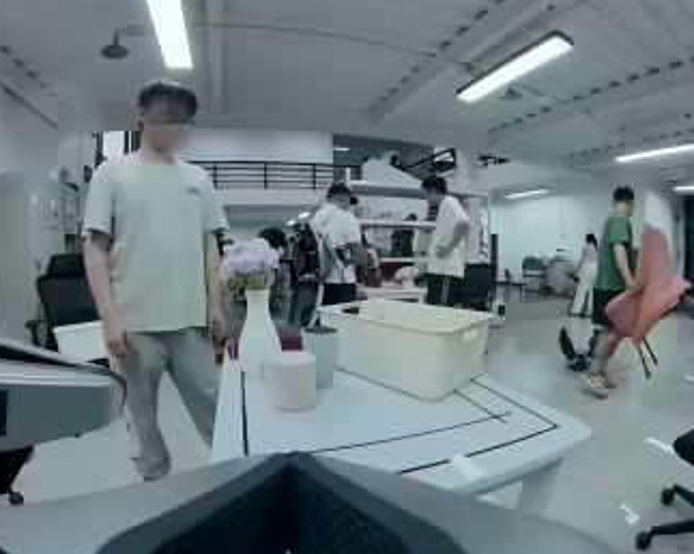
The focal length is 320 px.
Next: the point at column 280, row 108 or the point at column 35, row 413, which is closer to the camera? The point at column 35, row 413
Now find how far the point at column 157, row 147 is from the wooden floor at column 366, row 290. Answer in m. Not in the image
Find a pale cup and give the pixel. column 291, row 378
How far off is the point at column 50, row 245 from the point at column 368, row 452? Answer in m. Approximately 3.13 m
